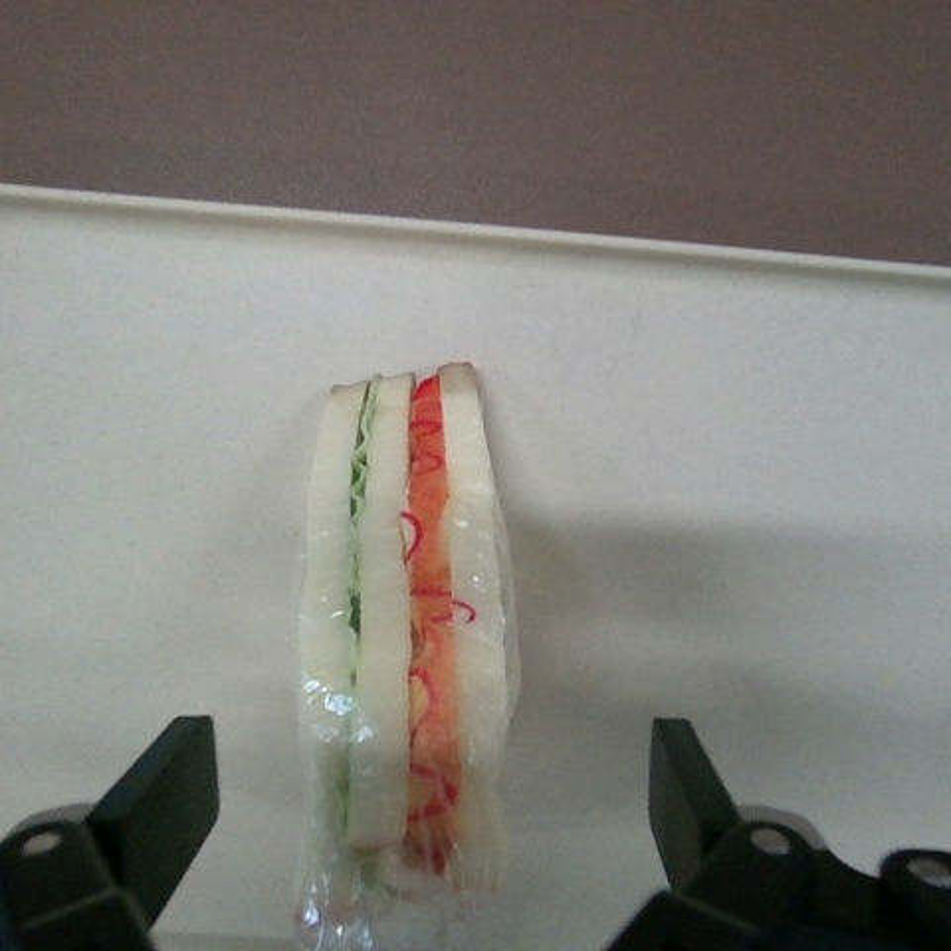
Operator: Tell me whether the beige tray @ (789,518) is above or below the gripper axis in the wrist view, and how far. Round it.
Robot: Roughly 0.03m up.
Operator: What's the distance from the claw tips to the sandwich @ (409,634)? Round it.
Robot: Around 0.02m, I'd say.
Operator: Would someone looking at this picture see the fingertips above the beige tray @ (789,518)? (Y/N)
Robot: N.
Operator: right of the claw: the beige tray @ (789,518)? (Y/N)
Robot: Y
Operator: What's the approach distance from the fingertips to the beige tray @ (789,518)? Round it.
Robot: About 0.09m along the axis.
